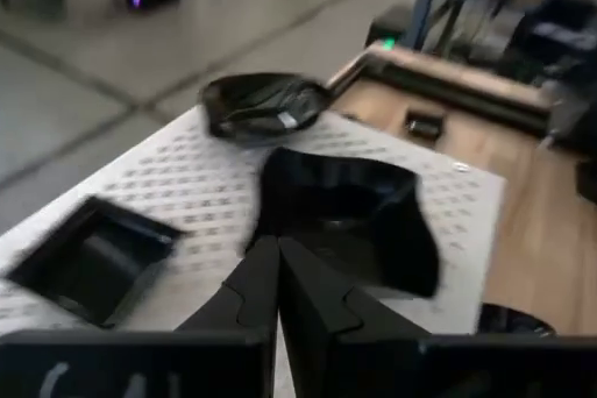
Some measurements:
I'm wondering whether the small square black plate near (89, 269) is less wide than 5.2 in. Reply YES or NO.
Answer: YES
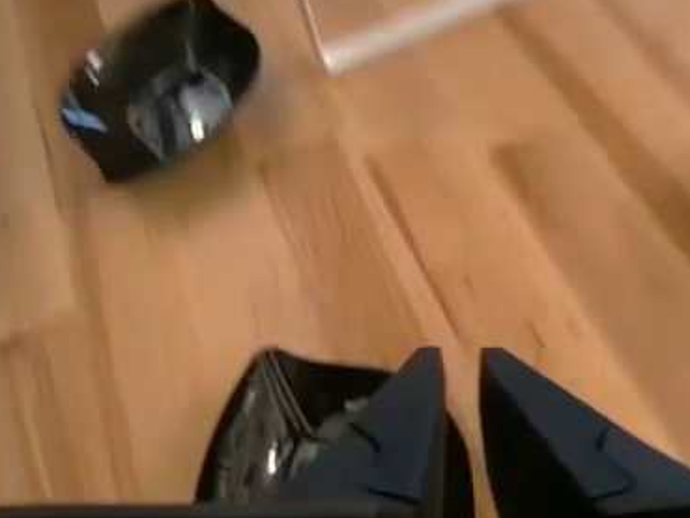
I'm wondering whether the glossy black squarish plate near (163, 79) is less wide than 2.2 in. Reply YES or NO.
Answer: NO
